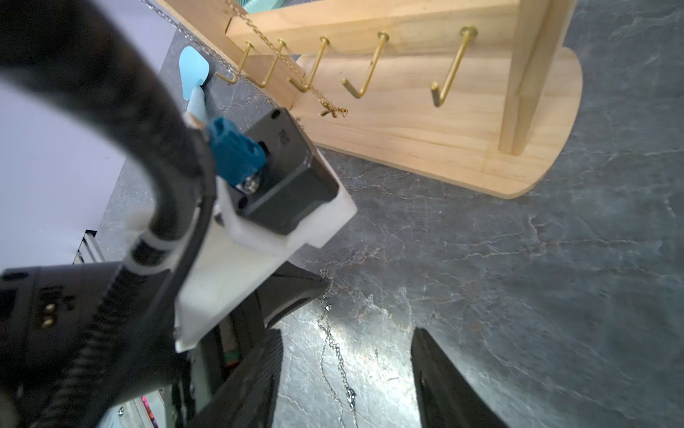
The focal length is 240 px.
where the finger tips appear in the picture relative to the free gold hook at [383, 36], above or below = Below.
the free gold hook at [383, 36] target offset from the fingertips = Right 1.8cm, then up 10.5cm, then forward 7.5cm.
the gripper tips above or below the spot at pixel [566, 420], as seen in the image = Above.
